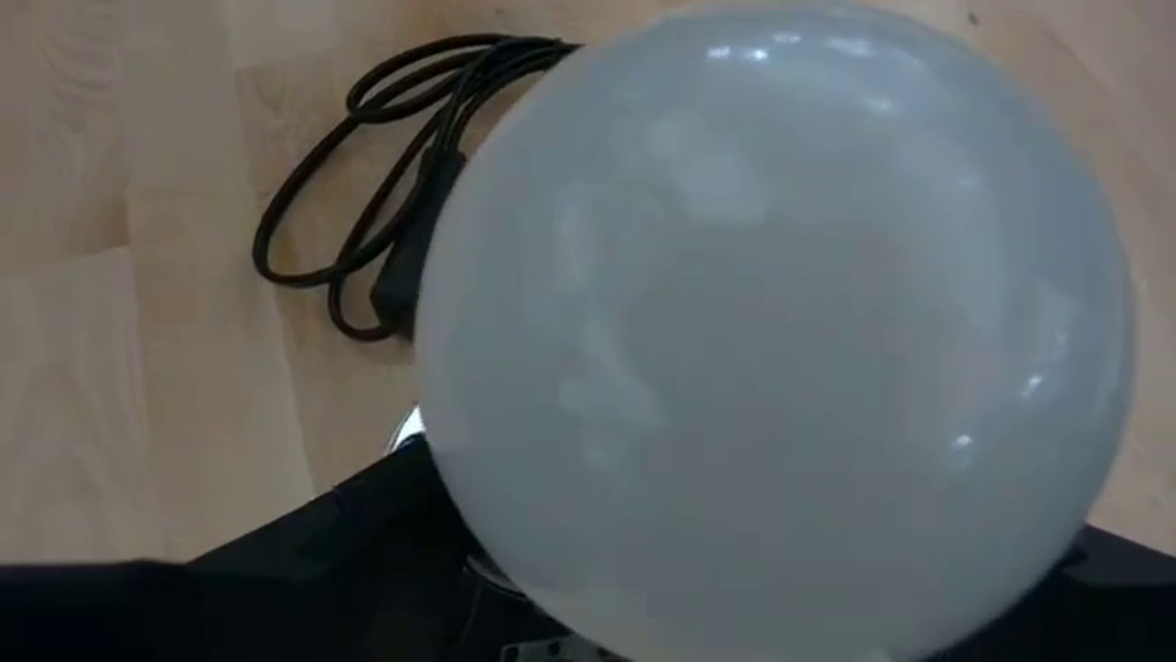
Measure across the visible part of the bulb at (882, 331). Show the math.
Physical span ≈ 7.3 cm
Edge pixels: (418, 331), (1134, 331)
Span in pixels = 1134 - 418 = 716 px
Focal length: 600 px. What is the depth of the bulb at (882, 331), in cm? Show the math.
Distance from the camera = focal length · physical span / span in pixels = 600 · 7.3 / 716 = 6.1 cm
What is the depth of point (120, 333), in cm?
19.1
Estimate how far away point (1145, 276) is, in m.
0.227
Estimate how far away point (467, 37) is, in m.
0.226
